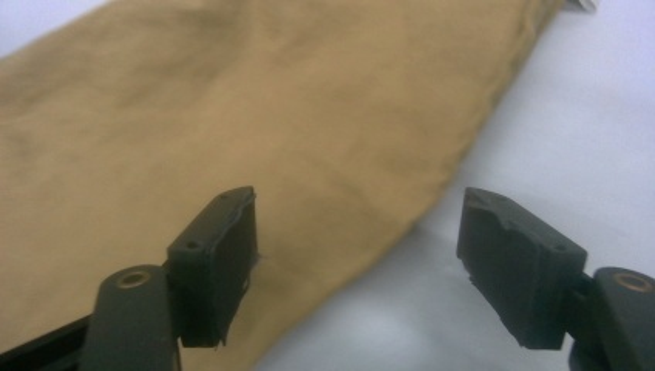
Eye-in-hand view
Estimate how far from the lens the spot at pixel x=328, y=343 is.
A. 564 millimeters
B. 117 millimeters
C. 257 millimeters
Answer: B
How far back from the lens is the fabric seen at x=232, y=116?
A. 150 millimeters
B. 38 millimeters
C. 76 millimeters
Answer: A
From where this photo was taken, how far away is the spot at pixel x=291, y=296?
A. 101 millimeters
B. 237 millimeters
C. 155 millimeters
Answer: A
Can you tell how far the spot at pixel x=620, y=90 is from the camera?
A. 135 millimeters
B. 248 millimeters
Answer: A
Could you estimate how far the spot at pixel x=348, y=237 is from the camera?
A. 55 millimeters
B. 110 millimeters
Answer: B
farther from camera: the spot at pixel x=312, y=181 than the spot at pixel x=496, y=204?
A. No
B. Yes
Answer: B
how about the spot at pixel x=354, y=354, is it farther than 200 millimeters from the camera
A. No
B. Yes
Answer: A
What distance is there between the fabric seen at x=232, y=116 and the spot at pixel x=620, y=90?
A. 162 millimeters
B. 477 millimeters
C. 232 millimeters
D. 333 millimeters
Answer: A
